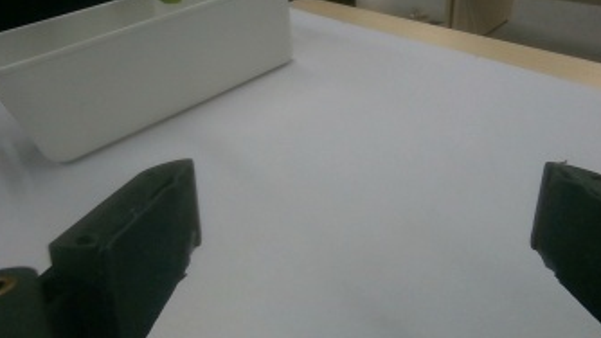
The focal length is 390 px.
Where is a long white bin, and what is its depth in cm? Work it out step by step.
Pixel: (92, 72)
Edge pixels: (5, 104), (289, 24)
Apparent span = √((289 − 5)² + (104 − 24)²) = 295 px
Real span ≈ 25.5 cm
Distance = focal length × real span / apparent span = 390 × 25.5 / 295 = 33.7 cm
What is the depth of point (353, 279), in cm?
22.1
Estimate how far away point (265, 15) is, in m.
0.390
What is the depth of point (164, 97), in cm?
36.0
